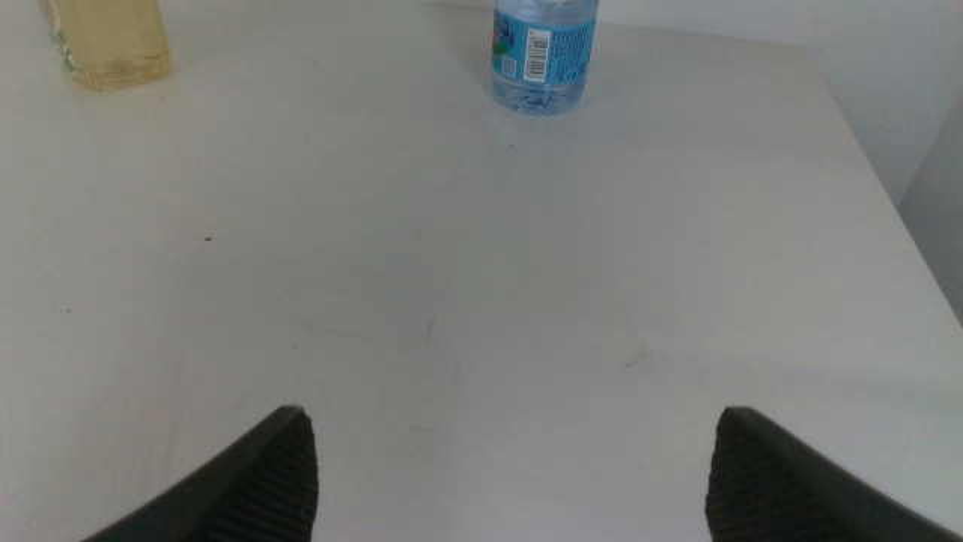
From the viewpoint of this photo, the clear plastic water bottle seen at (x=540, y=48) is 43.8 cm away.
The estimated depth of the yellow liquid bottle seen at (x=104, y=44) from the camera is 43.0 cm.
